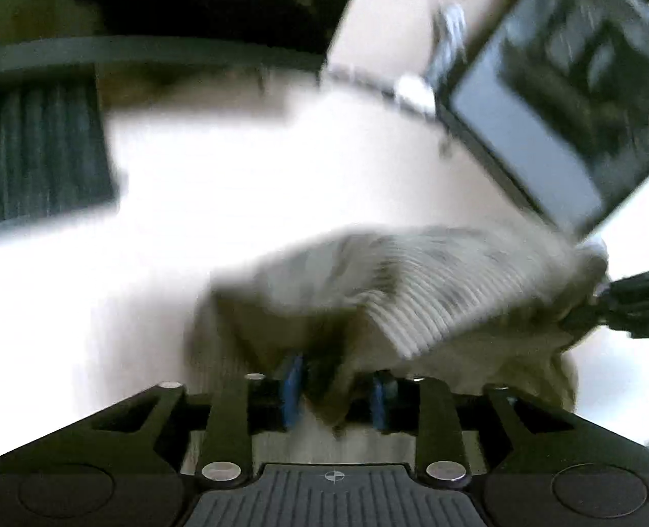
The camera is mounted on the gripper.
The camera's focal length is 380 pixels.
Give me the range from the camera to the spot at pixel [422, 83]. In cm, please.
approx. 57.8 centimetres
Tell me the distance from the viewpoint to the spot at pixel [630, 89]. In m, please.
approx. 0.340 metres
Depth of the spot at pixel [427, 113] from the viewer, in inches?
approx. 23.4 inches
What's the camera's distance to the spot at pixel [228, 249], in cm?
approx. 27.0 centimetres
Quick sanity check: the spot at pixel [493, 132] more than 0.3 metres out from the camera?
yes
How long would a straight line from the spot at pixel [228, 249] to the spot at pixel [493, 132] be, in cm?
approx. 49.3 centimetres
